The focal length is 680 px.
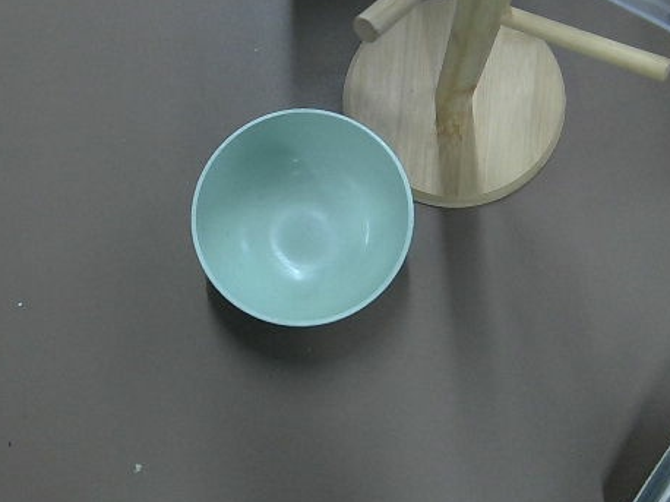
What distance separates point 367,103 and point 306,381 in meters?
0.195

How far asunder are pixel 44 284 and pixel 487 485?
1.070ft

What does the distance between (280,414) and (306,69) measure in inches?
9.60

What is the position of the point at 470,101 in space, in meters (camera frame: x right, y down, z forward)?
(0.091, -0.101, 0.456)

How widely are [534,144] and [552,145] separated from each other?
0.045 feet

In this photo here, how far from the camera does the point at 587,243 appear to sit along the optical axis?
45.8 centimetres

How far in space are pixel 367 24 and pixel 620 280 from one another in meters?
0.309

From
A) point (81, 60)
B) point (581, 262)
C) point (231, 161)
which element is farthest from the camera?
point (81, 60)

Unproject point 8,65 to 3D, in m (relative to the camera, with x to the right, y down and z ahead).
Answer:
(-0.247, -0.141, 0.500)

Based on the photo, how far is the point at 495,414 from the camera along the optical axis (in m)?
0.442

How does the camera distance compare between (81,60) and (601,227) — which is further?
(81,60)

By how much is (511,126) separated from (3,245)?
0.366 m

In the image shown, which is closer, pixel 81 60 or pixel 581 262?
pixel 581 262

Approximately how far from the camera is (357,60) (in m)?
0.476

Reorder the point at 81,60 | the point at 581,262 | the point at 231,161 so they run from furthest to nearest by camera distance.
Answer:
the point at 81,60 > the point at 581,262 > the point at 231,161

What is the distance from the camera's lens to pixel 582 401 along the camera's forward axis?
441mm

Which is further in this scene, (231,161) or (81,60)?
(81,60)

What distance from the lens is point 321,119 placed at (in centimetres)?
42.5

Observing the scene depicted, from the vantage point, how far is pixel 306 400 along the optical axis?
0.449 meters

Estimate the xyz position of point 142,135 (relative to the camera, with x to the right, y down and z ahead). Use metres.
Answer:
(-0.140, -0.084, 0.485)

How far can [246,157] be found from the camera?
435 mm

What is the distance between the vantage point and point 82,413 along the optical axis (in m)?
0.454

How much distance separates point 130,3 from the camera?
0.504m
